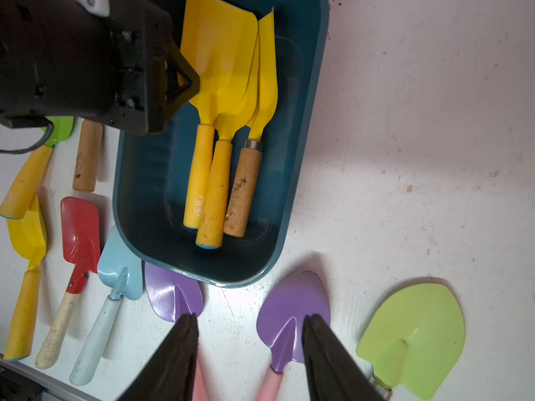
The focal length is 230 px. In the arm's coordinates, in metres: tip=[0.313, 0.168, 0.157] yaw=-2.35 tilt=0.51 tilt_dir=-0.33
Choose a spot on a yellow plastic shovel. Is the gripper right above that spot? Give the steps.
Yellow plastic shovel: at (237, 212)
Spot straight below the gripper: (290, 250)
Gap right in the picture ≈ -0.049 m
Gap up in the picture ≈ 0.038 m
Picture right, in the arm's axes = (cos(yaw), sin(yaw)) = (cos(-2.35), sin(-2.35)) = (-0.703, -0.711)
Picture up, in the arm's axes = (-sin(yaw), cos(yaw)) = (0.711, -0.703)
Move = gap right × picture right + gap up × picture up = -0.049 × (-0.703, -0.711) + 0.038 × (0.711, -0.703) = (0.061, 0.008) m
Goal = tip + move = (0.313, 0.168) + (0.061, 0.008) = (0.374, 0.176) m
Distance to move = √(0.061² + 0.008²) = 0.062 m
Lined up (within 0.02 m)? 0.062 ≥ 0.02, so no
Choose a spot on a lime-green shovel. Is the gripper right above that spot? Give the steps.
Lime-green shovel: at (411, 343)
Spot straight below the gripper: (290, 250)
Gap right in the picture ≈ 0.115 m
Gap up in the picture ≈ -0.076 m
Picture right, in the arm's axes = (cos(yaw), sin(yaw)) = (cos(-2.35), sin(-2.35)) = (-0.703, -0.711)
Picture up, in the arm's axes = (-sin(yaw), cos(yaw)) = (0.711, -0.703)
Move = gap right × picture right + gap up × picture up = 0.115 × (-0.703, -0.711) + (-0.076) × (0.711, -0.703) = (-0.135, -0.028) m
Goal = tip + move = (0.313, 0.168) + (-0.135, -0.028) = (0.178, 0.140) m
Distance to move = √((-0.135)² + (-0.028)²) = 0.138 m
Lined up (within 0.02 m)? 0.138 ≥ 0.02, so no
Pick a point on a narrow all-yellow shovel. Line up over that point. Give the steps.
Narrow all-yellow shovel: at (28, 234)
Spot straight below the gripper: (290, 250)
Gap right in the picture ≈ -0.368 m
Gap up in the picture ≈ 0.002 m
Picture right, in the arm's axes = (cos(yaw), sin(yaw)) = (cos(-2.35), sin(-2.35)) = (-0.703, -0.711)
Picture up, in the arm's axes = (-sin(yaw), cos(yaw)) = (0.711, -0.703)
Move = gap right × picture right + gap up × picture up = -0.368 × (-0.703, -0.711) + 0.002 × (0.711, -0.703) = (0.260, 0.260) m
Goal = tip + move = (0.313, 0.168) + (0.260, 0.260) = (0.573, 0.428) m
Distance to move = √(0.260² + 0.260²) = 0.368 m
Lined up to begin with (within 0.02 m)? 0.368 ≥ 0.02, so no
